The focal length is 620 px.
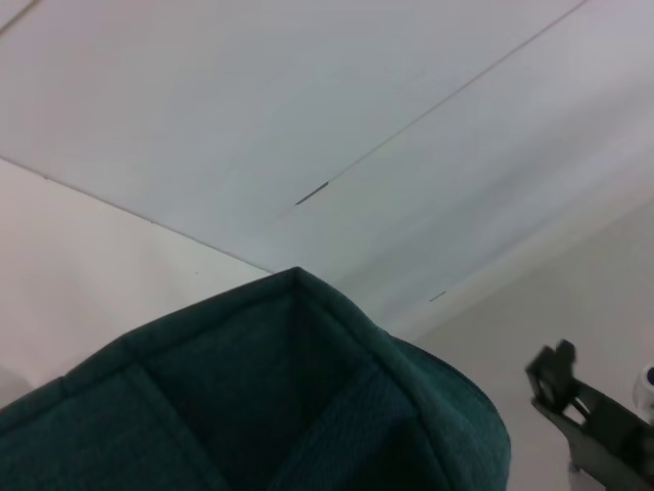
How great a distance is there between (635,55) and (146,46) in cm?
60.9

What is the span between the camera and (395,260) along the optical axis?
101.1cm

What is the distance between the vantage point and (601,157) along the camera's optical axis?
1.036m

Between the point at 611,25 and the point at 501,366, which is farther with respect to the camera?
the point at 501,366

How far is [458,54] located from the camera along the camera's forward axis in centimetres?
57.9

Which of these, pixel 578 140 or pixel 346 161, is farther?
pixel 578 140

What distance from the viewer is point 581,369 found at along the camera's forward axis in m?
1.516

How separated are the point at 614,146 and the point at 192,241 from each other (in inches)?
28.75

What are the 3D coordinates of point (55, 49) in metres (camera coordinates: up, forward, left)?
(0.120, 0.378, 0.159)

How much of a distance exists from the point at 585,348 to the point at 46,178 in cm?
138.0

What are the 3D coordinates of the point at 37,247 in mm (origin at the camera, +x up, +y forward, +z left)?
(1, 420, 189)

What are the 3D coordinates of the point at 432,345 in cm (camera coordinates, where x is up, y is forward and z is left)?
(-25.2, 162.0, -29.2)

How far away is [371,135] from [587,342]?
3.684 ft

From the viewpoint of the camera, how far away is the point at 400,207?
0.827 m

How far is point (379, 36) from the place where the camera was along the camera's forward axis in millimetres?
504

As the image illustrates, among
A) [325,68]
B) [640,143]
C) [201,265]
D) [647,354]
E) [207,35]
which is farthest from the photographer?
[647,354]

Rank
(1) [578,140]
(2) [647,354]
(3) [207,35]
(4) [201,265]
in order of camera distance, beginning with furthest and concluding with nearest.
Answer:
(2) [647,354] > (1) [578,140] > (4) [201,265] > (3) [207,35]

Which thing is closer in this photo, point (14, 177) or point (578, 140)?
point (14, 177)

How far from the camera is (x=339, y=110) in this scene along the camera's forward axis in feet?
1.866

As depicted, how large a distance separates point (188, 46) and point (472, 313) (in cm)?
131.3

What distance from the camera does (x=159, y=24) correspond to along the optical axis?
0.398m

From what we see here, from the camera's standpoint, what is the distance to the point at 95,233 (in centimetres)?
49.5

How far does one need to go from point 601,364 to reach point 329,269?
922mm
